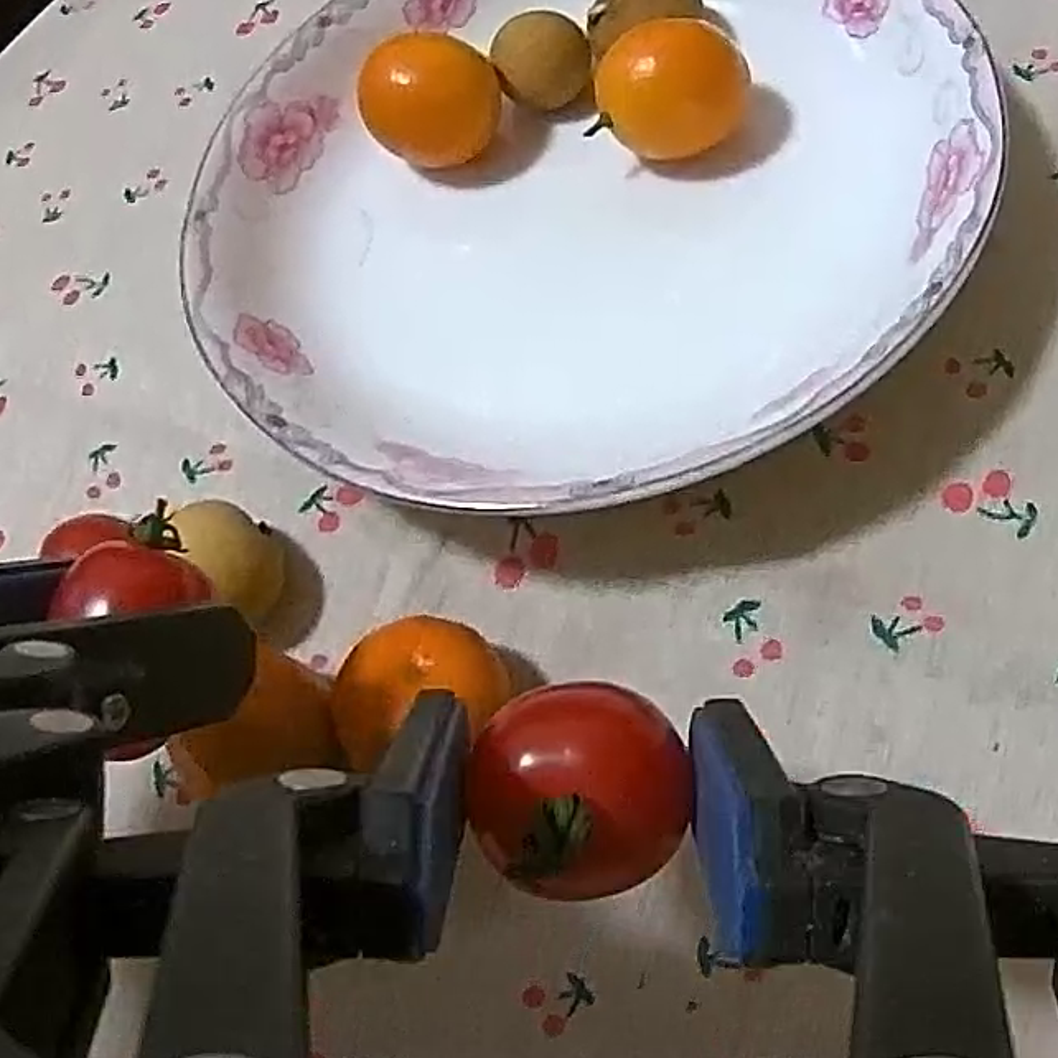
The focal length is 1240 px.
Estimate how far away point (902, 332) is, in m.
0.215
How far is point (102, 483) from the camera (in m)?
0.286
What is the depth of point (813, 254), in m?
0.264
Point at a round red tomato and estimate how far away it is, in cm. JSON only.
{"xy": [574, 788], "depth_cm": 13.2}
